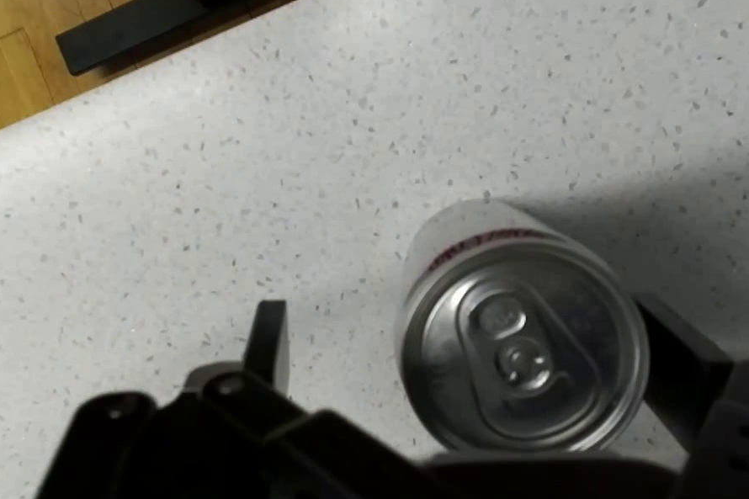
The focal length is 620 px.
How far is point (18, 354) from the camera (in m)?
0.269
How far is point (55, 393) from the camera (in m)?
0.270
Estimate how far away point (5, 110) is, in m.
1.209
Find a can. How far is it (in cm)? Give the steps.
Pixel: (521, 331)
Opposite edges: (397, 319), (646, 334)
Span in the image = √((646 - 397)² + (334 - 319)²) = 249 px
Real span ≈ 5.6 cm
Distance = focal length × real span / span in the image = 620 × 5.6 / 249 = 13.9 cm
